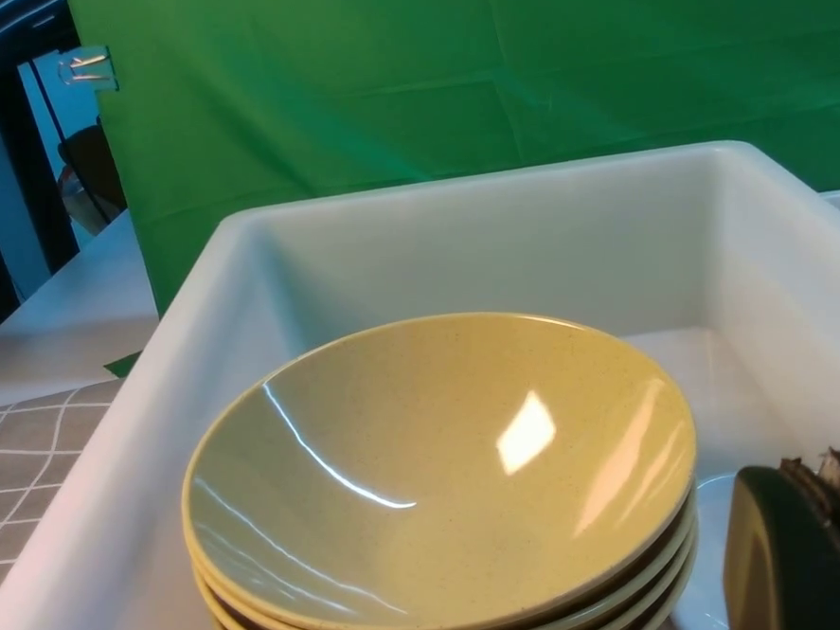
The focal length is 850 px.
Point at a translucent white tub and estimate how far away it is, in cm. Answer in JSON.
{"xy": [478, 186], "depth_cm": 63.8}
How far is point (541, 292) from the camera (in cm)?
67.4
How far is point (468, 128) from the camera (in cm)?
67.2
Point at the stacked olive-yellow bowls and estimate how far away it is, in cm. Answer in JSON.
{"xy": [439, 463], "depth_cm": 42.2}
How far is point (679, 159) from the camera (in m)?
0.632
